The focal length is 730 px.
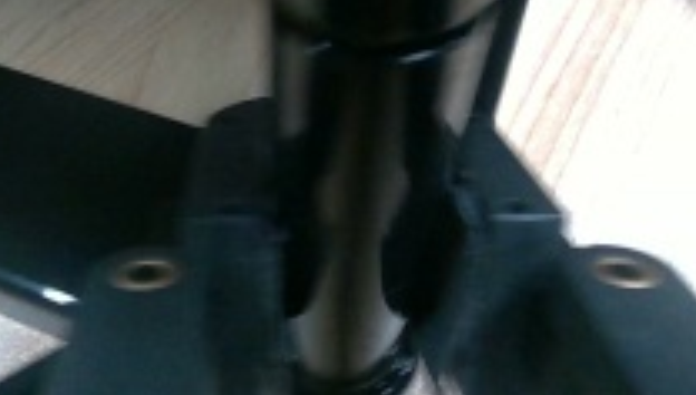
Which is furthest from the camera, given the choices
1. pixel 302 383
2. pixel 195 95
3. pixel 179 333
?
pixel 195 95

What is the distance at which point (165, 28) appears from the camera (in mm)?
151

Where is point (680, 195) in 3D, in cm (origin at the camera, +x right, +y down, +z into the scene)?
(5.9, 0.0, 13.5)

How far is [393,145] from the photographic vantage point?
69 mm

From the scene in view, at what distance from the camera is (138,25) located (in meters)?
0.152

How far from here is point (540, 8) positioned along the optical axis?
15.9 cm

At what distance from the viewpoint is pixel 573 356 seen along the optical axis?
0.072 m

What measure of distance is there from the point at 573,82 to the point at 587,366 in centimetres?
9.1

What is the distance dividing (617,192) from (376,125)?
0.082 m

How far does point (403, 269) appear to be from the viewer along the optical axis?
0.085 meters

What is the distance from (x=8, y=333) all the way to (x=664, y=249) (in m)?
0.108

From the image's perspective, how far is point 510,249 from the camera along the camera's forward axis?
7.9 centimetres

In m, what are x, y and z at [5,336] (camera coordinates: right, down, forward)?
(-0.051, 0.020, 0.104)

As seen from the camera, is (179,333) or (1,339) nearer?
(179,333)

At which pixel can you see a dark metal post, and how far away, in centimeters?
(369, 132), 6.7 centimeters

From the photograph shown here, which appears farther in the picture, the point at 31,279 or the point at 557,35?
the point at 557,35

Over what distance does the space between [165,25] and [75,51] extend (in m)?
0.020

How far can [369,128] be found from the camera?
6.7 centimetres
